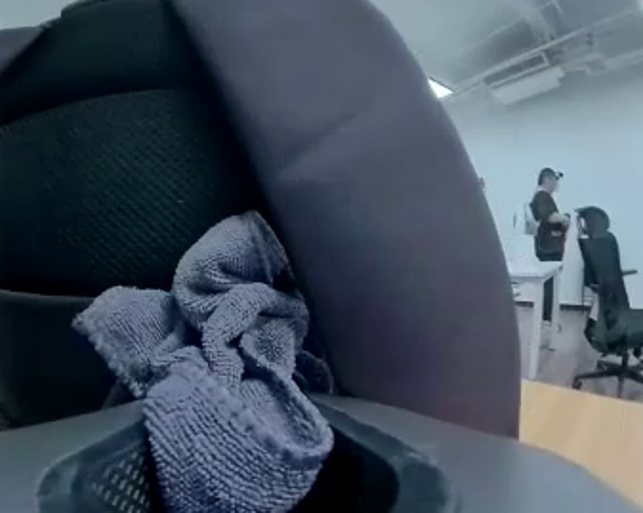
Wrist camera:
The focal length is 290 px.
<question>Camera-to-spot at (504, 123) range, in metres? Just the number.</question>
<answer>3.9</answer>
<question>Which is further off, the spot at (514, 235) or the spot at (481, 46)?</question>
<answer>spot at (514, 235)</answer>
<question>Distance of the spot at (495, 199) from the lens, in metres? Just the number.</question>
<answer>4.2</answer>
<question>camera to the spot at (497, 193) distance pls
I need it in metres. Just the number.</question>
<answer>4.2</answer>
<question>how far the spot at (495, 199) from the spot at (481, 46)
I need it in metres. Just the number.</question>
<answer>2.1</answer>
